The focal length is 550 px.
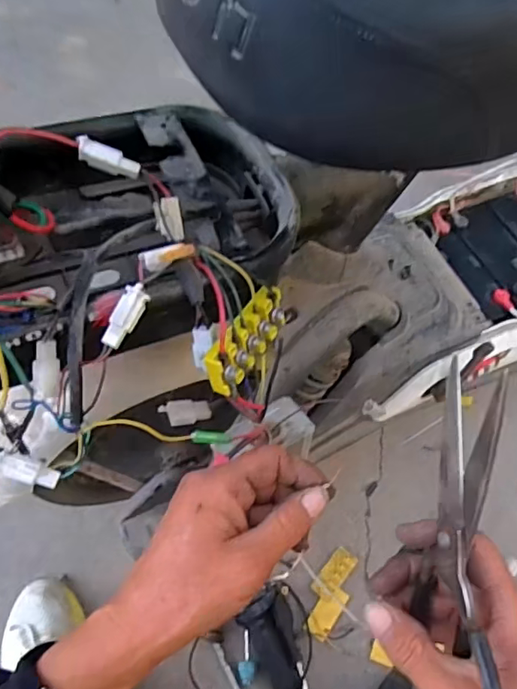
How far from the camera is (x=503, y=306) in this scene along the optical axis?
2.305 feet

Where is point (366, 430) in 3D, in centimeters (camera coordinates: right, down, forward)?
(14.3, 11.5, 70.8)

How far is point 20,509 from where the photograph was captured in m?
0.850

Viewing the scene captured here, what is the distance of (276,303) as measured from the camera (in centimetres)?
39.5

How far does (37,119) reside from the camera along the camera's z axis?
4.204 feet

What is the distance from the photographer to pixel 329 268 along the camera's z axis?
50.6cm

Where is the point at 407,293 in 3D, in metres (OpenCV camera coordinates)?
(0.178, -0.059, 0.649)

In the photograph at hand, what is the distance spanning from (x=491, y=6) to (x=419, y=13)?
38 millimetres

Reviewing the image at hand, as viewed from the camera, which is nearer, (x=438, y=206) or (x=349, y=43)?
(x=349, y=43)

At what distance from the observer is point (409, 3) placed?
25.6 cm

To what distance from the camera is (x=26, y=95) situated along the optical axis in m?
1.330

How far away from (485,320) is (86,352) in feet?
1.716

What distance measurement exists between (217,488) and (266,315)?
0.142 metres

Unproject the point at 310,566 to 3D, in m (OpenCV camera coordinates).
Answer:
(0.081, 0.342, 0.812)

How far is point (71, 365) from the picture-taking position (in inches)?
12.56

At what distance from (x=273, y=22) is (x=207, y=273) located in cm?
14.4

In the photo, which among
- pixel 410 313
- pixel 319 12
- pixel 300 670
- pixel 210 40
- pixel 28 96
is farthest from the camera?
pixel 28 96

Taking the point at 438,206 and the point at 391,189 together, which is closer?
the point at 391,189

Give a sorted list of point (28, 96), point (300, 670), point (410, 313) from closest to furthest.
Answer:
point (410, 313)
point (300, 670)
point (28, 96)

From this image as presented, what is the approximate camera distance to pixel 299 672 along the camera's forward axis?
2.390 ft

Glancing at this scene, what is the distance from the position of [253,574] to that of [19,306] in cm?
19.6

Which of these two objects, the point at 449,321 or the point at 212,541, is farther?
the point at 449,321

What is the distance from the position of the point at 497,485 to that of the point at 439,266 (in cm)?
43.4
